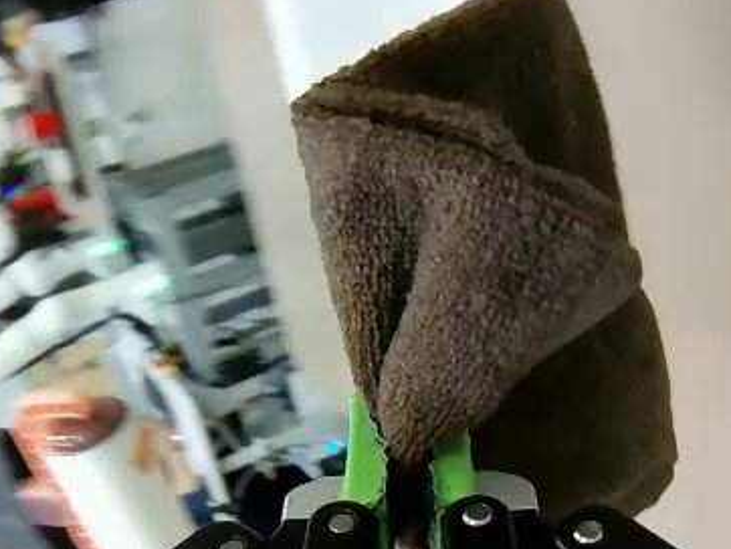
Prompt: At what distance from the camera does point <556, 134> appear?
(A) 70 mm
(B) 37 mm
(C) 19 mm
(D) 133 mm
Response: (D) 133 mm

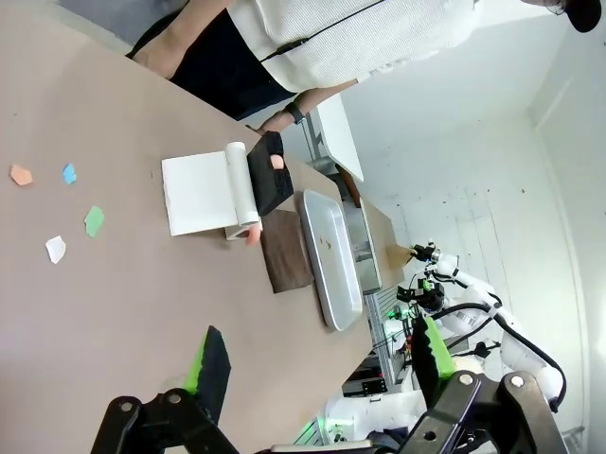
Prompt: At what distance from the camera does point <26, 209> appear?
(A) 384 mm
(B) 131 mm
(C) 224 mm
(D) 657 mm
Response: (C) 224 mm

